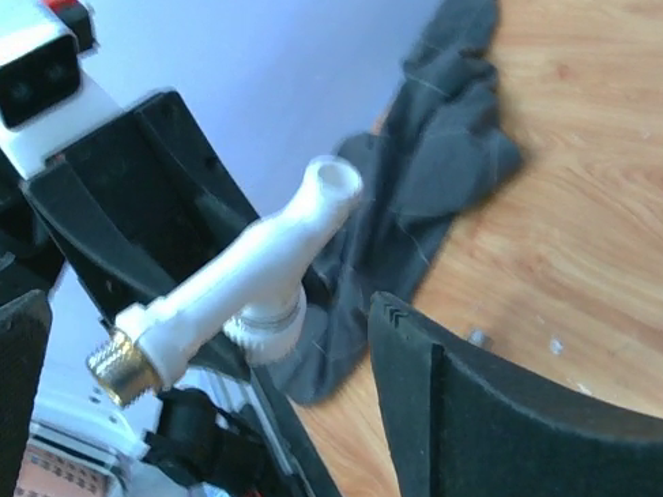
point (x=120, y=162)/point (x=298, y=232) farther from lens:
point (x=120, y=162)
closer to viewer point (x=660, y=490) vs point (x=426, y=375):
point (x=660, y=490)
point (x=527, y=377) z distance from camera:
0.099 metres
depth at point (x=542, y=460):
0.072 metres
